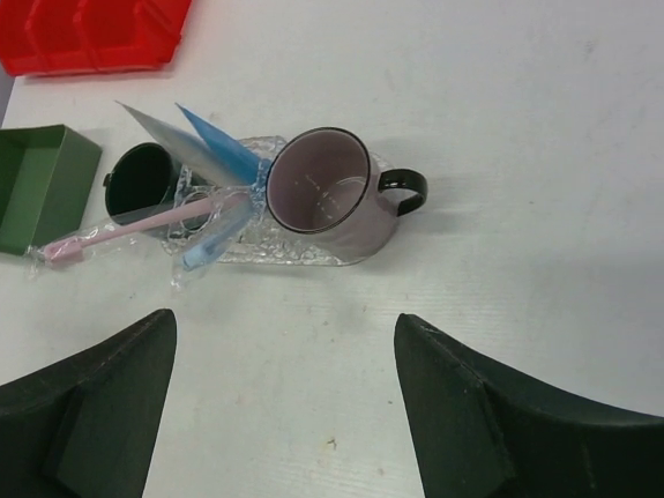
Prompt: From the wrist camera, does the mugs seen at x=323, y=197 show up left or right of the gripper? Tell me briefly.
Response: Easy: right.

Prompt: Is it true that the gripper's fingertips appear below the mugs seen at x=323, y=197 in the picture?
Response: Yes.

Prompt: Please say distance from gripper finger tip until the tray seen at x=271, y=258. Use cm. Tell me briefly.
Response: Close to 31 cm.

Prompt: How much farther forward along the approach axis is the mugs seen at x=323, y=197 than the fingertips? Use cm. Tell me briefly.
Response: Roughly 24 cm ahead of the tips.

